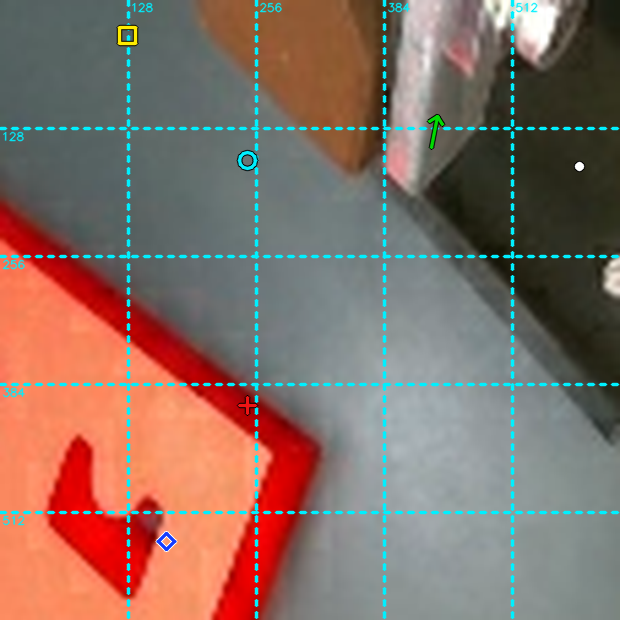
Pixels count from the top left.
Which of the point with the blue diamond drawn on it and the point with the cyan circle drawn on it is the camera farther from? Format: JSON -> {"result": "point with the cyan circle drawn on it"}
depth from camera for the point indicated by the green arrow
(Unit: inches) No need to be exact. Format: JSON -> {"result_in": 5}
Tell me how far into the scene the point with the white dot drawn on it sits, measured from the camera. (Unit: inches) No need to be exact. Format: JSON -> {"result_in": 11}
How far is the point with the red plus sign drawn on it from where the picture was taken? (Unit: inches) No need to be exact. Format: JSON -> {"result_in": 12}
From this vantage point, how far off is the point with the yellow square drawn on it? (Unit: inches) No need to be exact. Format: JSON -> {"result_in": 14}
